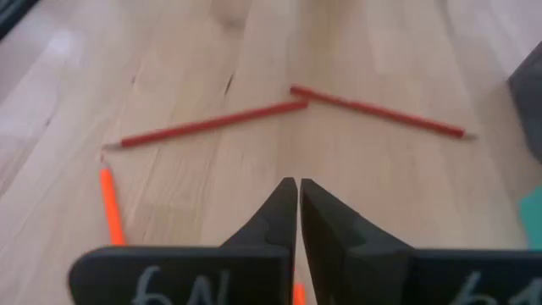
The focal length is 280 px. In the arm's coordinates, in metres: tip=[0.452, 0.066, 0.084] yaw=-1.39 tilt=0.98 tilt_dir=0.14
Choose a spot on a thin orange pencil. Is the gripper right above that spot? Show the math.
Thin orange pencil: at (106, 176)
Spot straight below the gripper: (277, 257)
Gap right in the image ≈ -0.127 m
Gap up in the image ≈ 0.053 m
Image right, in the arm's axes = (cos(yaw), sin(yaw)) = (cos(-1.39), sin(-1.39)) = (0.180, -0.984)
Image up, in the arm's axes = (-sin(yaw), cos(yaw)) = (0.984, 0.180)
Move = gap right × image right + gap up × image up = -0.127 × (0.180, -0.984) + 0.053 × (0.984, 0.180) = (0.029, 0.135) m
Goal = tip + move = (0.452, 0.066) + (0.029, 0.135) = (0.481, 0.201) m
Distance to move = √(0.029² + 0.135²) = 0.138 m
Lined up (within 0.02 m)? 0.138 ≥ 0.02, so no
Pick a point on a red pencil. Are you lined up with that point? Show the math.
Red pencil: at (420, 122)
Spot straight below the gripper: (277, 257)
Gap right in the image ≈ 0.131 m
Gap up in the image ≈ 0.117 m
Image right, in the arm's axes = (cos(yaw), sin(yaw)) = (cos(-1.39), sin(-1.39)) = (0.180, -0.984)
Image up, in the arm's axes = (-sin(yaw), cos(yaw)) = (0.984, 0.180)
Move = gap right × image right + gap up × image up = 0.131 × (0.180, -0.984) + 0.117 × (0.984, 0.180) = (0.139, -0.108) m
Goal = tip + move = (0.452, 0.066) + (0.139, -0.108) = (0.591, -0.042) m
Distance to move = √(0.139² + (-0.108)²) = 0.176 m
Lined up (within 0.02 m)? 0.176 ≥ 0.02, so no
